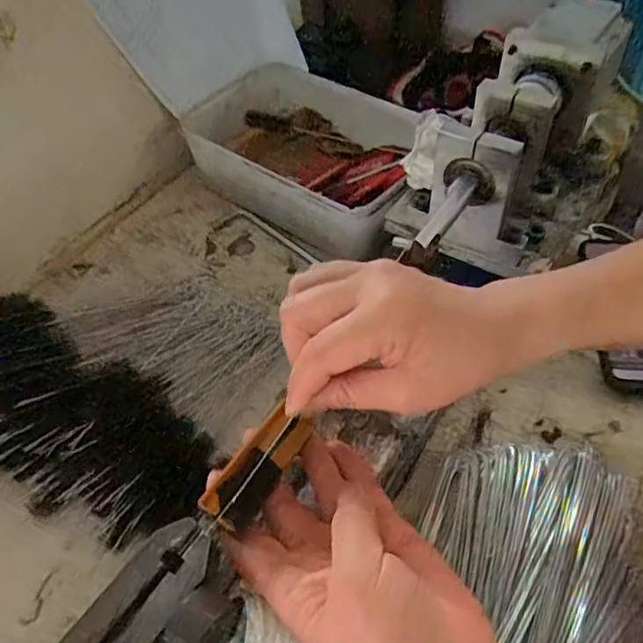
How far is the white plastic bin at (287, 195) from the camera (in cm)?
63.7
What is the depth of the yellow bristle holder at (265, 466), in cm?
30.4
